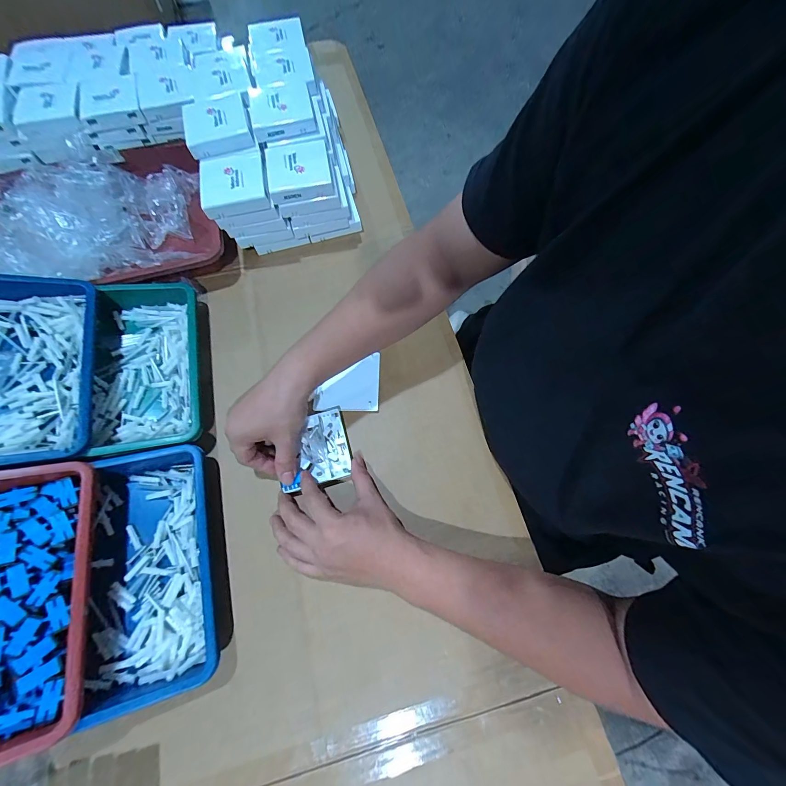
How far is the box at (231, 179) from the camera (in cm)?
47.1
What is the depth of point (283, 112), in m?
0.477
